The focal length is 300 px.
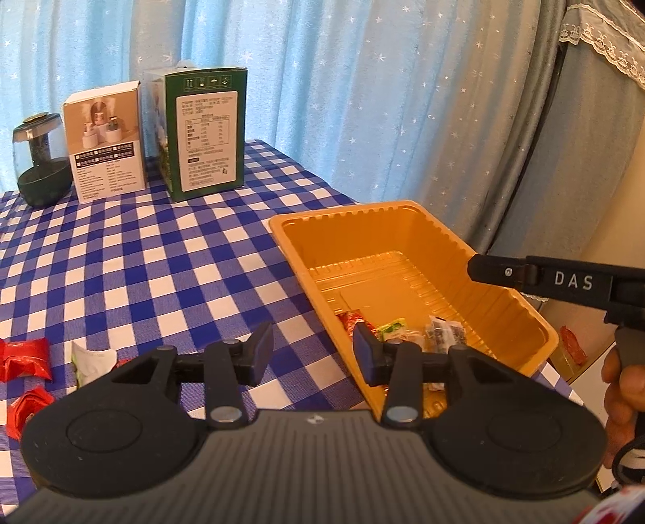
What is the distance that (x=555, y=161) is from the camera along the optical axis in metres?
0.777

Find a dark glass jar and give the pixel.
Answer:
[40,161]

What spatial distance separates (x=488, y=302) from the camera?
11.80 inches

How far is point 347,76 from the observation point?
72.3cm

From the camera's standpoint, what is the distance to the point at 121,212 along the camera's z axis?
40.3 centimetres

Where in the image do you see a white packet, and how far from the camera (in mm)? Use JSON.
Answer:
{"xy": [93, 361], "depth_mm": 211}

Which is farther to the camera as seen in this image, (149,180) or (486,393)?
(149,180)

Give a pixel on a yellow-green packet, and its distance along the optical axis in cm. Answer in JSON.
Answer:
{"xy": [393, 327], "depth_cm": 28.8}

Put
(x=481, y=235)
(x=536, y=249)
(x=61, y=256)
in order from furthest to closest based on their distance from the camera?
(x=481, y=235) → (x=536, y=249) → (x=61, y=256)

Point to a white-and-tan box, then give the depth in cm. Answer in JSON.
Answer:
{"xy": [107, 139], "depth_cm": 38.4}

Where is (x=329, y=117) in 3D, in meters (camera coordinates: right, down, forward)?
(0.043, -0.392, 0.795)

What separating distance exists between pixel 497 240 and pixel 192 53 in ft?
4.248

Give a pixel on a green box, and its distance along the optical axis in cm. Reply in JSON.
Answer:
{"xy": [206, 133], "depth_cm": 40.9}

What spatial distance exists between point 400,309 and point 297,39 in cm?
72.8

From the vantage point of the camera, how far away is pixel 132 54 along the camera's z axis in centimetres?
46.1

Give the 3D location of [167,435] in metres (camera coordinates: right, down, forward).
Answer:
(-0.030, 0.037, 0.049)

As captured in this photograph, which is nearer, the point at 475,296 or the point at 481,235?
the point at 475,296

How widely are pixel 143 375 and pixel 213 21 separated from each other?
31.70 inches

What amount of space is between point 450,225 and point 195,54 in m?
1.116

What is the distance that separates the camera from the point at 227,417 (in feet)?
0.192

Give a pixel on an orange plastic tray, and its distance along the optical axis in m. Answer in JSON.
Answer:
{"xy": [403, 238], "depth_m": 0.408}

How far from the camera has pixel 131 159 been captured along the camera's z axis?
1.403 ft

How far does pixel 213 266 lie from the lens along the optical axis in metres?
0.347
